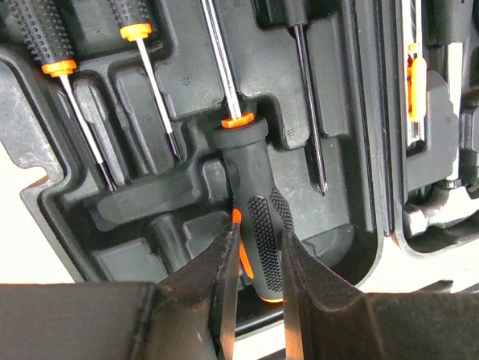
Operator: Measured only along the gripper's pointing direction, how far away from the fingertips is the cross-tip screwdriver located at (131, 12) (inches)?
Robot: 1.4 inches
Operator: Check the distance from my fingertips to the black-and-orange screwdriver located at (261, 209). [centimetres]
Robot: 1.4 centimetres
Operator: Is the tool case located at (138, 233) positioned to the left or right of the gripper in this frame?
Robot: left
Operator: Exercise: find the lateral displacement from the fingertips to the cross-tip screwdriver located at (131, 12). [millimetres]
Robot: 46 millimetres to the left
